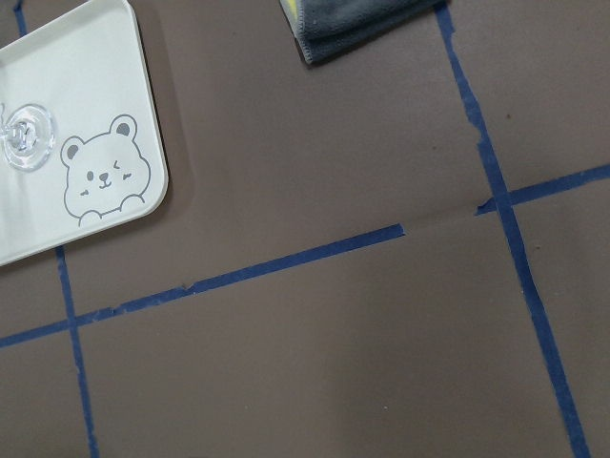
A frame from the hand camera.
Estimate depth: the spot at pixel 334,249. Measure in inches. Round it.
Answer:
14
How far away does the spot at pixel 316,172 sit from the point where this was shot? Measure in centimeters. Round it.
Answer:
36
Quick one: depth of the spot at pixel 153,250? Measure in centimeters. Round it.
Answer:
40
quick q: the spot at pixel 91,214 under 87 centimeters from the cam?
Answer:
yes
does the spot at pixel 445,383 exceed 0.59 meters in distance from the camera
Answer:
no
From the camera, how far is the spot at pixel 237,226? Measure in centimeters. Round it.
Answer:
38
